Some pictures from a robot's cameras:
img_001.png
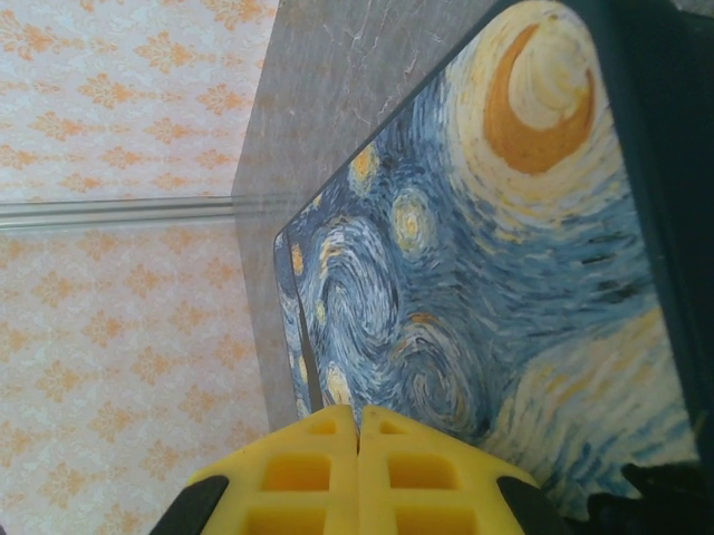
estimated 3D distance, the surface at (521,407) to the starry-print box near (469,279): 2.6 centimetres
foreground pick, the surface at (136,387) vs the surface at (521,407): the surface at (521,407)
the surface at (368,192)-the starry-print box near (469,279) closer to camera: the starry-print box near (469,279)
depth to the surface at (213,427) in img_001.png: 69.4 centimetres
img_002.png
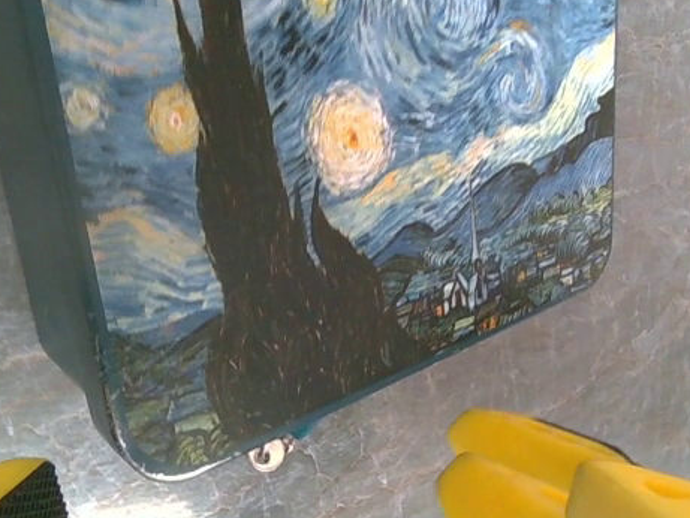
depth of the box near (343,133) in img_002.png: 12.6 centimetres
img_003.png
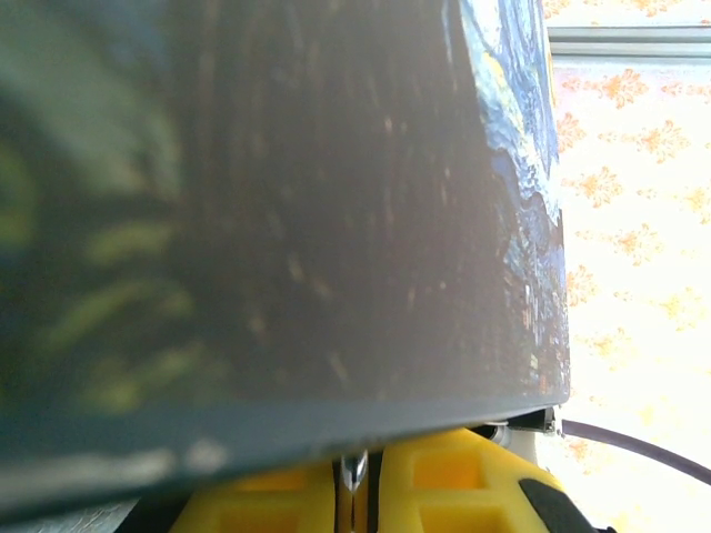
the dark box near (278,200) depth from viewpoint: 4.2 centimetres
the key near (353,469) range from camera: 6.7 centimetres
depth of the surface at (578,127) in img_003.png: 62.5 centimetres
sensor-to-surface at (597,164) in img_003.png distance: 60.9 centimetres
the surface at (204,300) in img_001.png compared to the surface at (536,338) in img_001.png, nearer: the surface at (536,338) in img_001.png
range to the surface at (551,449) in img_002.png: 21.2 centimetres
